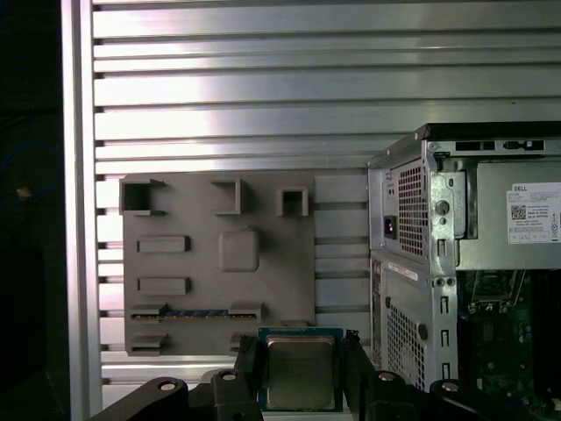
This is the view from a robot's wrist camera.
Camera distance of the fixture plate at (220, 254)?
about 25.7 centimetres
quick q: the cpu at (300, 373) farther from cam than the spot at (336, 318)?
no
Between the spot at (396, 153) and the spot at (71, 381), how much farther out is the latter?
about 10.8 centimetres
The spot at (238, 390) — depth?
about 10.0 centimetres
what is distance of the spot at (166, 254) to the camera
about 39.4 centimetres
